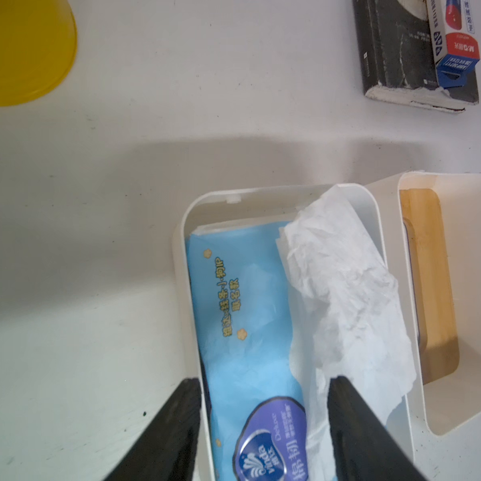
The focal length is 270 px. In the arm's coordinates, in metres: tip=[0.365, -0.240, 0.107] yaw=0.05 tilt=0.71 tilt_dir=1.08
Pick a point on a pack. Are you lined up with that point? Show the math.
Pack: at (244, 312)
Going straight down, the gripper lands at: (236, 360)
Offset right in the picture ≈ 0.003 m
Offset up in the picture ≈ 0.021 m
Picture right, in the arm's axes = (cos(yaw), sin(yaw)) = (cos(0.05), sin(0.05)) = (0.999, 0.050)
Picture up, in the arm's axes = (-sin(yaw), cos(yaw)) = (-0.050, 0.999)
Move = offset right · picture right + offset up · picture up = 0.003 · (0.999, 0.050) + 0.021 · (-0.050, 0.999) = (0.002, 0.021) m
New position = tip + move = (0.365, -0.240) + (0.002, 0.021) = (0.367, -0.219) m
Length of the move = √(0.002² + 0.021²) = 0.021 m
Lined up (within 0.02 m)? 0.021 ≥ 0.02, so no
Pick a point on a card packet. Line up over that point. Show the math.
Card packet: at (455, 41)
Going straight down, the gripper lands at: (236, 360)
Offset right in the picture ≈ 0.226 m
Offset up in the picture ≈ 0.250 m
Picture right, in the arm's axes = (cos(yaw), sin(yaw)) = (cos(0.05), sin(0.05)) = (0.999, 0.050)
Picture up, in the arm's axes = (-sin(yaw), cos(yaw)) = (-0.050, 0.999)
Move = offset right · picture right + offset up · picture up = 0.226 · (0.999, 0.050) + 0.250 · (-0.050, 0.999) = (0.213, 0.261) m
New position = tip + move = (0.365, -0.240) + (0.213, 0.261) = (0.578, 0.021) m
Length of the move = √(0.213² + 0.261²) = 0.337 m
Lined up before moving (within 0.02 m)? 0.337 ≥ 0.02, so no
